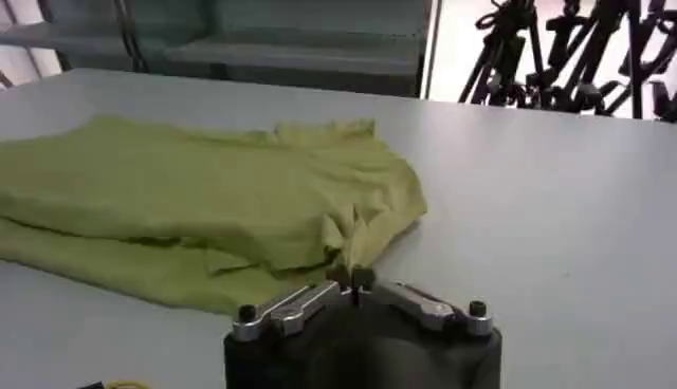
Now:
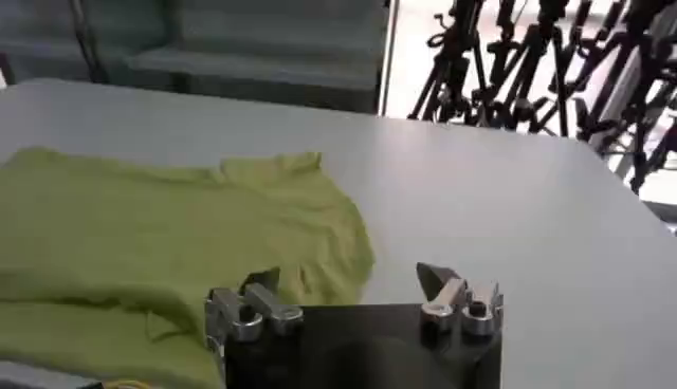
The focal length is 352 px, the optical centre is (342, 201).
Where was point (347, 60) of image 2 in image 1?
[388, 46]
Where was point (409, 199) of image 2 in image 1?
[461, 182]
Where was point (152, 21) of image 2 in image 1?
[193, 13]
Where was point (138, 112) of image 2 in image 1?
[171, 97]
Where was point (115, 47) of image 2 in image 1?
[157, 39]
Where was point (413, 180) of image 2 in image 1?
[464, 162]
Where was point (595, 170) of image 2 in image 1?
out of view
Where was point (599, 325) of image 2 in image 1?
out of view
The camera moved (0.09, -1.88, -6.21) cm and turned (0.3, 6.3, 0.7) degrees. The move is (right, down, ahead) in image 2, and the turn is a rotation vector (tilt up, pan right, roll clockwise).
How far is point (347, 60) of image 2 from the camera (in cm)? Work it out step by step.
Match in image 1: (388, 46)
Lens distortion: small
Without the rotation = (388, 46) rotated by (-0.3, -6.3, -0.7) degrees = (347, 49)
Disparity in y = 49 - 60 = -11 px
Pixels from centre = 49 - 201 = -152 px
Depth = (focal length * move down - pixels from centre * move ahead) / disparity = (352 * (-1.88) - (-152) * (-6.21)) / (-11) = (-661.76 - 943.92) / (-11) = -1605.68 / (-11) = 146.0 cm
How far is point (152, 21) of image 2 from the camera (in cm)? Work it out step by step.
Match in image 1: (193, 13)
Lens distortion: small
Without the rotation = (193, 13) rotated by (-0.3, -6.3, -0.7) degrees = (143, 7)
Disparity in y = 7 - 21 = -14 px
Pixels from centre = 7 - 201 = -194 px
Depth = (focal length * move down - pixels from centre * move ahead) / disparity = (352 * (-1.88) - (-194) * (-6.21)) / (-14) = (-661.76 - 1204.74) / (-14) = -1866.5 / (-14) = 133.3 cm
